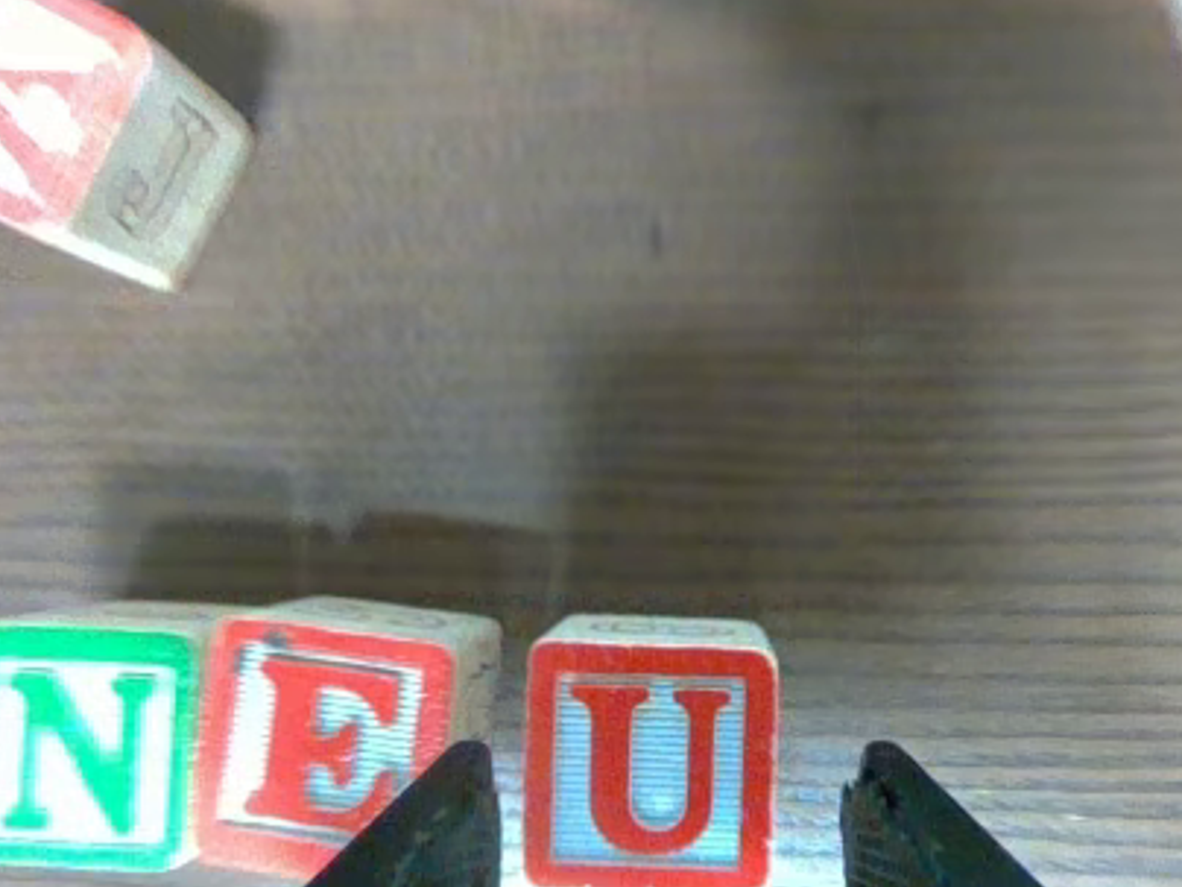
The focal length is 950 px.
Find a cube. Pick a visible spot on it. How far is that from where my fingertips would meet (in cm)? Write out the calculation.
Where the fingertips would meet: pixel (652, 800), depth ≈ 9.5 cm
Cube: pixel (650, 686), depth ≈ 11.3 cm
Ahead = object depth − fingertip depth = 11.3 − 9.5 = 1.8 cm
Right of the fingertips ≈ 0.0 cm
Down from the fingertips ≈ -0.7 cm
Distance = √(ahead² + right² + down²) = √(1.8² + 0.0² + (-0.7)²) = 1.9 cm
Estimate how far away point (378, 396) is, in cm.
14.6
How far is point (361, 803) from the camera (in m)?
0.114
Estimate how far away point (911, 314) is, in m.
0.144
